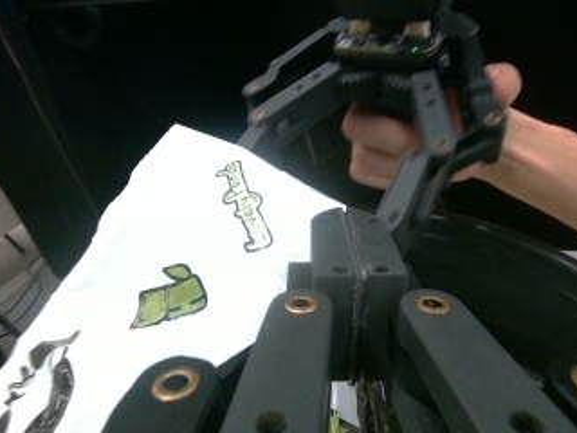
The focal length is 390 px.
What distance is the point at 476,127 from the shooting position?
0.460 feet

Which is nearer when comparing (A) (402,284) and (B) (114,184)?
(A) (402,284)

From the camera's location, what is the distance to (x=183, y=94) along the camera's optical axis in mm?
1315

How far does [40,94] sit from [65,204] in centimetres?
39.1

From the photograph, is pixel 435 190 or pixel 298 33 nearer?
pixel 435 190

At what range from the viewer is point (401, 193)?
0.430 feet

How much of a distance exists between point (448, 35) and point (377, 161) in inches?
2.86

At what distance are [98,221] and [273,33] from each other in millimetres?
1014

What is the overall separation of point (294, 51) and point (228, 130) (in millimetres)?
1172

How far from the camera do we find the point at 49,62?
1313mm

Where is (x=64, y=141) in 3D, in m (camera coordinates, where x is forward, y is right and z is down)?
(1.411, -0.789, -0.264)

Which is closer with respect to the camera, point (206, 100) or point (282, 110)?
point (282, 110)

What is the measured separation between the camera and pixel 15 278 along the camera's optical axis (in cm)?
180.3

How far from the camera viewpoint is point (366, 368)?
0.269 ft

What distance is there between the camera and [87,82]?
4.632 ft

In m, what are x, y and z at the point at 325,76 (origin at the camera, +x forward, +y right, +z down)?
(0.180, 0.017, -0.065)

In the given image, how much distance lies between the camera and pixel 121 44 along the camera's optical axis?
1.298 metres
